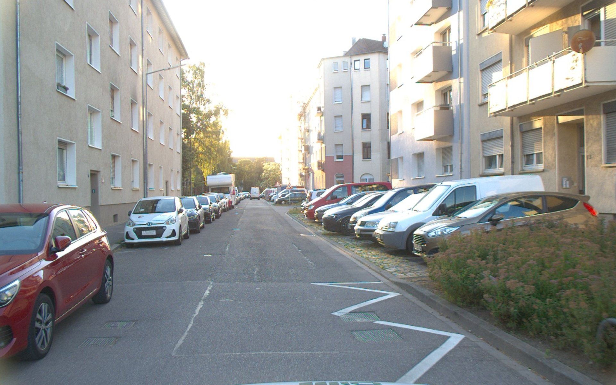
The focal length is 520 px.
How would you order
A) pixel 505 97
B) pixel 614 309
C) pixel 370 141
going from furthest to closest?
pixel 370 141 → pixel 505 97 → pixel 614 309

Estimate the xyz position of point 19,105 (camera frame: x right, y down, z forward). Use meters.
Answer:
(-8.15, -2.23, 14.37)

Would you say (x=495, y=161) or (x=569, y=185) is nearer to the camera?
(x=569, y=185)

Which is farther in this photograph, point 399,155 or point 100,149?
point 399,155

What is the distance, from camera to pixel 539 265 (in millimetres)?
6047

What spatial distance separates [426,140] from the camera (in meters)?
26.4

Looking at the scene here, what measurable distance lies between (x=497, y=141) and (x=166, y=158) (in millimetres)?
25288

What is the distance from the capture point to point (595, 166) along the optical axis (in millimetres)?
14447

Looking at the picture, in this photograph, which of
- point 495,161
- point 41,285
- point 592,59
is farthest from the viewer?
point 495,161

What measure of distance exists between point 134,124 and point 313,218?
11528mm

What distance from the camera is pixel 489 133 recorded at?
2093 cm

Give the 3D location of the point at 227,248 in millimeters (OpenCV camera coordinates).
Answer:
(-2518, 1657, 15277)

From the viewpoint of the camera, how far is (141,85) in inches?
1190

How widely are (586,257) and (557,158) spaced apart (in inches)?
419

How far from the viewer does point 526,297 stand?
5.52 m

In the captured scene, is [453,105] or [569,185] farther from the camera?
[453,105]

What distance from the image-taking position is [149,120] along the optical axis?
3366cm

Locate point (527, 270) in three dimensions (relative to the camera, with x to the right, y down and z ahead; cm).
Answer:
(237, 86, 573)

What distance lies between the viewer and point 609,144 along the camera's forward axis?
14.0 metres

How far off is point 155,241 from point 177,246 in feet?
2.29

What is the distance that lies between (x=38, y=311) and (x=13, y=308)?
0.32m

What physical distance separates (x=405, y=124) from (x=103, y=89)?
17.4 metres

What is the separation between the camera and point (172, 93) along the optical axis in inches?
1642
